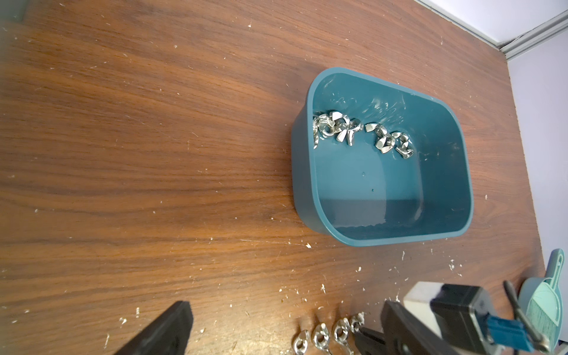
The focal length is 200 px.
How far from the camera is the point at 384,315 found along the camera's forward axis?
0.091 metres

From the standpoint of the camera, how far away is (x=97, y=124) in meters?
0.171

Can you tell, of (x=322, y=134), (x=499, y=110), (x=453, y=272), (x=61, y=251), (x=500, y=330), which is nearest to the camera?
(x=500, y=330)

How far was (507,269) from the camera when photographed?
16.49 inches

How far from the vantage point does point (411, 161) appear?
324mm

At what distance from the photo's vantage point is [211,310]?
0.185 metres

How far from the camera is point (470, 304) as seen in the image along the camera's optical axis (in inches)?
5.08

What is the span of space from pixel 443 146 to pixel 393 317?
0.990ft

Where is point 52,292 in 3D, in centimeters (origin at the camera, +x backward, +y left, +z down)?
(-14.5, 17.1, 6.7)

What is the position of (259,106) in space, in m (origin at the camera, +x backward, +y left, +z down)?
(-0.233, 0.030, -0.094)

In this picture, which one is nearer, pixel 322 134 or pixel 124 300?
pixel 124 300

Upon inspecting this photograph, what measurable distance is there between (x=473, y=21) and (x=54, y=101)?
80.6cm

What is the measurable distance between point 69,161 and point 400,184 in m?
0.381

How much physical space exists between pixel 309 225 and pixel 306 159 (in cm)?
7.4

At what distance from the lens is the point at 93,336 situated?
15.1 cm

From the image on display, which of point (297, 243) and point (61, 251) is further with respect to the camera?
point (297, 243)

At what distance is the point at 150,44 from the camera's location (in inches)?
7.72

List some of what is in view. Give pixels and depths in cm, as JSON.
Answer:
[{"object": "dark teal storage box", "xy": [384, 190], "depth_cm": 29.1}]
